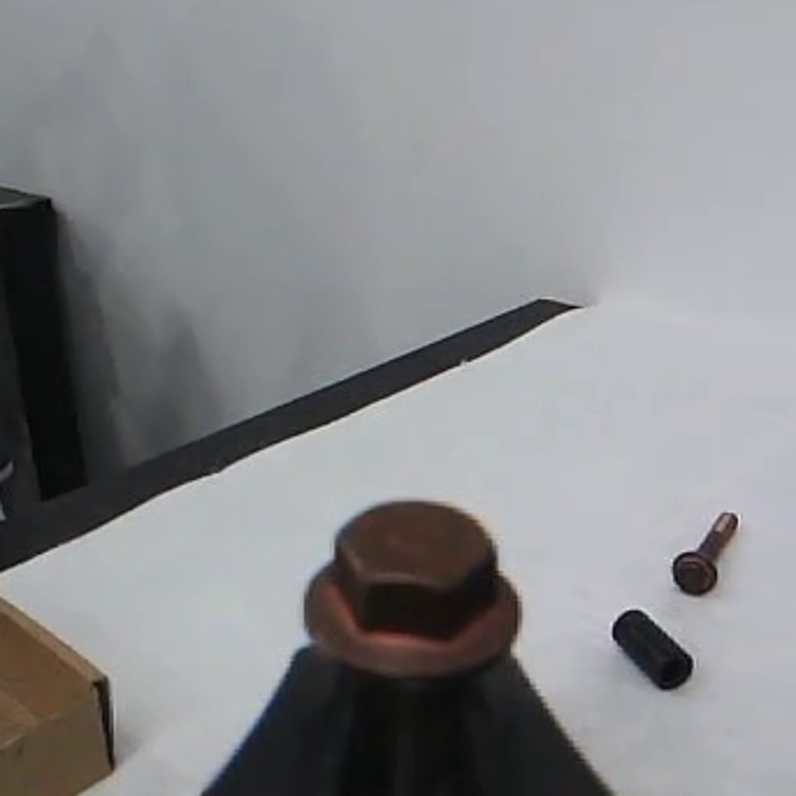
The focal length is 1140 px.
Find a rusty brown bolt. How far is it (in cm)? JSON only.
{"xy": [416, 602], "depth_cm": 9.4}
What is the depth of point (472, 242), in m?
0.952
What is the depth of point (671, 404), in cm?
71.5
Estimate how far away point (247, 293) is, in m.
1.221
